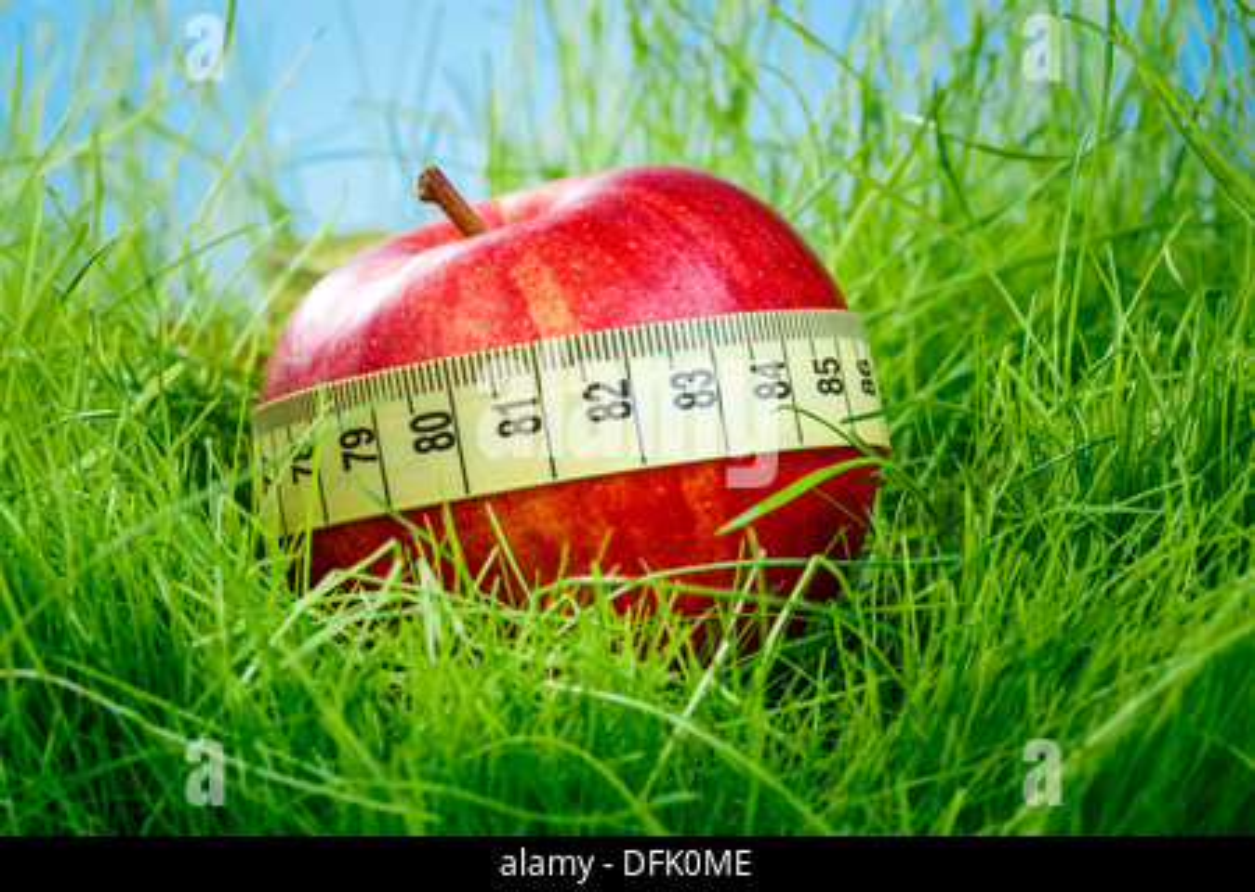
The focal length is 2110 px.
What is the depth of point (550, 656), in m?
0.218
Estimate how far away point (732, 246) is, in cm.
25.1
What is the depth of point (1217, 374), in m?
0.247
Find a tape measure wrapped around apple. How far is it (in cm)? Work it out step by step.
Pixel: (578, 386)
Opposite edges: (266, 397), (874, 374)
Size in pixels = sqrt((874 - 266)^2 + (397 - 374)^2) = 608 px
True size: about 7.0 cm
Depth = focal length * true size / size in pixels = 2110 * 7.0 / 608 = 24.3 cm
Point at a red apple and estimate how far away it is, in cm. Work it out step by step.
Pixel: (581, 291)
Opposite edges: (319, 285), (871, 475)
Size in pixels = sqrt((871 - 319)^2 + (475 - 285)^2) = 584 px
True size: about 6.8 cm
Depth = focal length * true size / size in pixels = 2110 * 6.8 / 584 = 24.6 cm
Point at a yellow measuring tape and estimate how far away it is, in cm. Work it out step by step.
Pixel: (567, 411)
Opposite edges: (260, 455), (868, 366)
Size in pixels = sqrt((868 - 260)^2 + (455 - 366)^2) = 614 px
True size: about 7.1 cm
Depth = focal length * true size / size in pixels = 2110 * 7.1 / 614 = 24.4 cm
